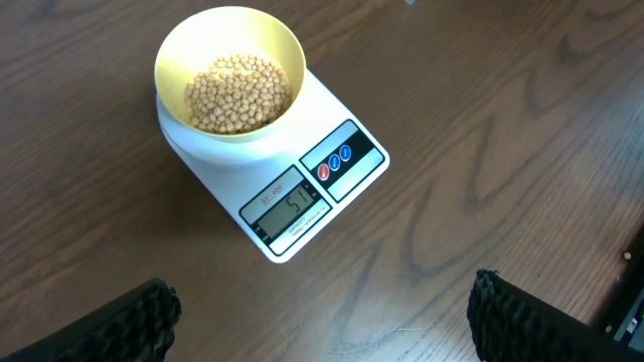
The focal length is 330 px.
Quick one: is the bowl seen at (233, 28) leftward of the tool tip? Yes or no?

Yes.

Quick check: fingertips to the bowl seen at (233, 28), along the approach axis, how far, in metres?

0.248m more.

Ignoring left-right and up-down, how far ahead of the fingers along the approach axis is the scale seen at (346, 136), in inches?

9.3in from the fingertips.

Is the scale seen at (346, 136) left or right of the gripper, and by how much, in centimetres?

Should be 2.2cm right.

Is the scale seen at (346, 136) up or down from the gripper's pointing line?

Go down.

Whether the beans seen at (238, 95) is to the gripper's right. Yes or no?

No.

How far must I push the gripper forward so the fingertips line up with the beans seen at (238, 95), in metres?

0.230m along the approach axis.

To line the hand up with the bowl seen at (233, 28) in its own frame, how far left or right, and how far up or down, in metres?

Move 0.080m left and 0.067m up.

